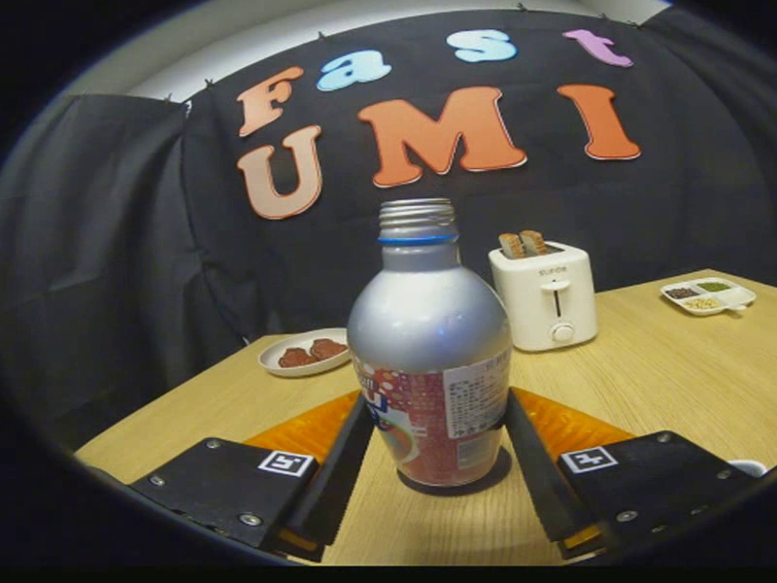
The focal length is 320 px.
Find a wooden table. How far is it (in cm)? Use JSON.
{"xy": [671, 376], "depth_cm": 27.7}
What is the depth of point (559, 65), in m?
0.612
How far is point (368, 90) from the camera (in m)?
0.764
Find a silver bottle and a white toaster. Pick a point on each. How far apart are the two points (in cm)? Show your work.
Silver bottle: pixel (429, 348), depth ≈ 10.4 cm
White toaster: pixel (547, 297), depth ≈ 43.2 cm
Difference in the image plane ≈ 17.1 cm
Depth difference = 43.2 − 10.4 = 32.8 cm
Distance = √(difference in the image plane² + depth difference²) = √(17.1² + 32.8²) = 37.0 cm
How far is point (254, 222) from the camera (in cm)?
96.8
